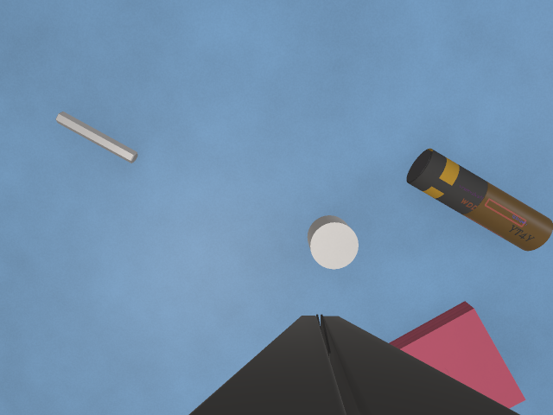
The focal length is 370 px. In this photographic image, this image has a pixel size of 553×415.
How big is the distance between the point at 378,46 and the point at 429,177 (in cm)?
6.5

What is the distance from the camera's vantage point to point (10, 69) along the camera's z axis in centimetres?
17.3

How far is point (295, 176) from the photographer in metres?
0.180

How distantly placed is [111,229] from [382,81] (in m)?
0.149

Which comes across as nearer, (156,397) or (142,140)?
(142,140)

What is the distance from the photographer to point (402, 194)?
0.593 ft

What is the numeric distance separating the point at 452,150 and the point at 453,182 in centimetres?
2.4

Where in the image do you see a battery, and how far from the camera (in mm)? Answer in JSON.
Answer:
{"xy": [479, 201], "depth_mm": 163}

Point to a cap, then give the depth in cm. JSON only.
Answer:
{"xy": [332, 242], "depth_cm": 16.6}

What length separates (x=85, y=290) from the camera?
0.190 m

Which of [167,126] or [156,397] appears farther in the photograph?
[156,397]

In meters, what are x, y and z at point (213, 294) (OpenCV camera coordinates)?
(-0.032, 0.044, 0.189)

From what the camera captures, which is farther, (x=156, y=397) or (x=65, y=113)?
(x=156, y=397)

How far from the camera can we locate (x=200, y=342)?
7.61 inches

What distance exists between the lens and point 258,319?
191mm

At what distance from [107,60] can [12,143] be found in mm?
61

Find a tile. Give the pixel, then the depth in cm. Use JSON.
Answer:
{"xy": [463, 354], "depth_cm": 18.3}

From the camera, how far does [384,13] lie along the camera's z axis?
0.553 ft

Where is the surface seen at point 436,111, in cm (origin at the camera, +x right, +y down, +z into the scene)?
(7.6, -4.5, 17.5)

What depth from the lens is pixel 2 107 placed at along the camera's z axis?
0.176m
